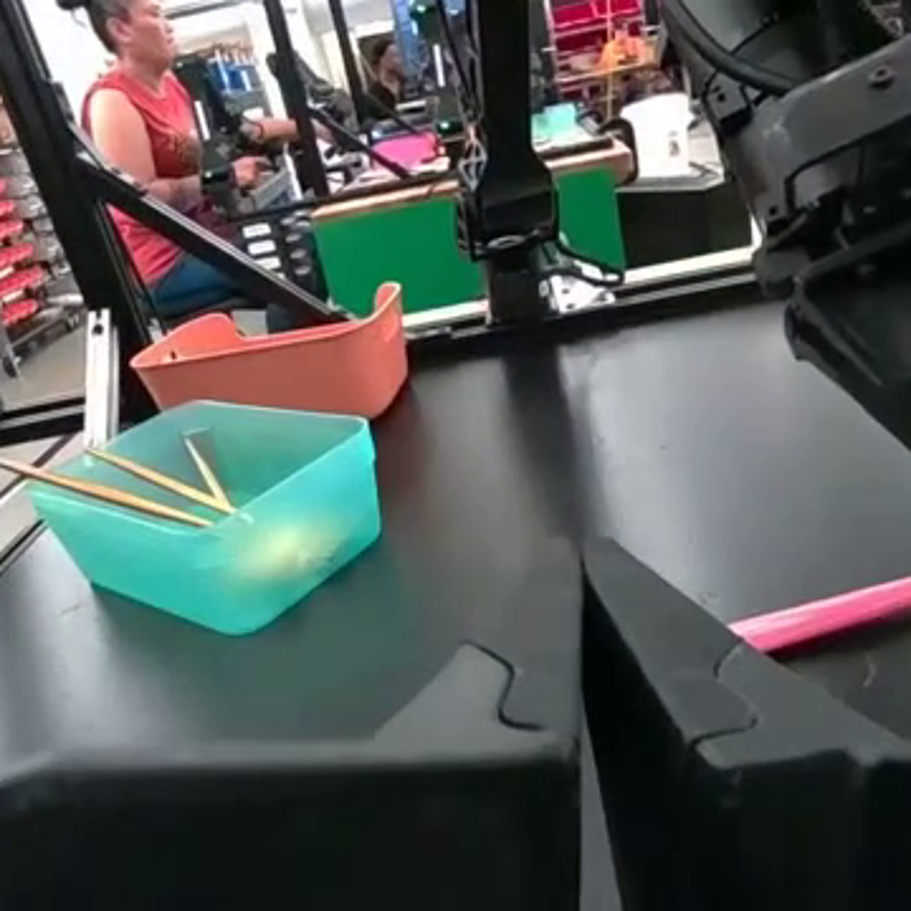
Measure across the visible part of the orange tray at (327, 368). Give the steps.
Real size ≈ 19.8 cm
Opposite edges: (149, 390), (404, 346)
Apparent size = sqrt((404 - 149)^2 + (390 - 346)^2) = 259 px
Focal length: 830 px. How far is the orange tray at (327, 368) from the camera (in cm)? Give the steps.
Depth = focal length * real size / apparent size = 830 * 19.8 / 259 = 63.5 cm
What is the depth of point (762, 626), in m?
0.33
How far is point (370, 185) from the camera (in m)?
2.03
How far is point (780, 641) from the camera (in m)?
0.32
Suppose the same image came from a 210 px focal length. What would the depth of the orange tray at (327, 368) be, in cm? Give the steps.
Depth = focal length * real size / apparent size = 210 * 19.8 / 259 = 16.1 cm
